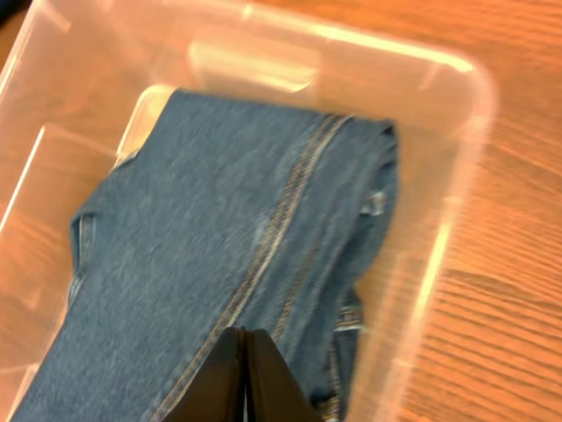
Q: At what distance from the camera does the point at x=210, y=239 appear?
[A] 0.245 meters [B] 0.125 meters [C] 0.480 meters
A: [A] 0.245 meters
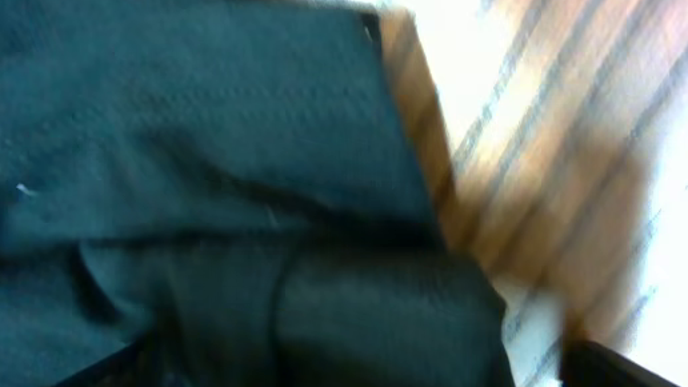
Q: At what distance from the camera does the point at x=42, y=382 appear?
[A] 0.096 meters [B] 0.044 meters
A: [A] 0.096 meters
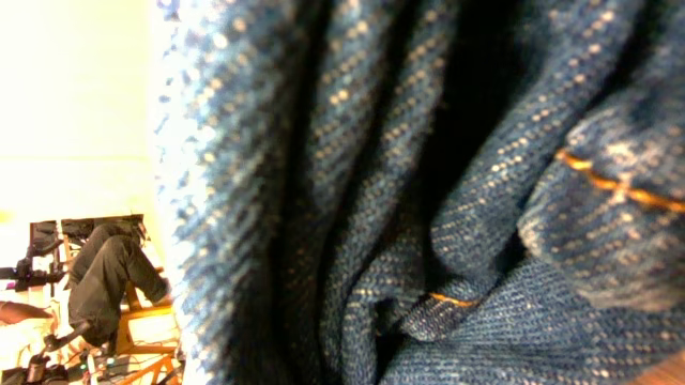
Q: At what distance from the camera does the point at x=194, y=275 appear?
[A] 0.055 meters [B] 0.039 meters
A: [A] 0.055 meters
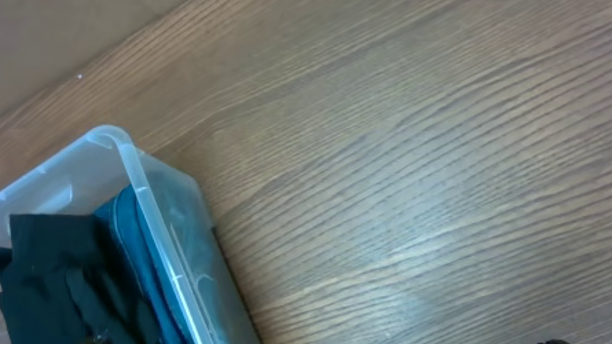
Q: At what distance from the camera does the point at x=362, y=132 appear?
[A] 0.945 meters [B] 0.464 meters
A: [B] 0.464 meters
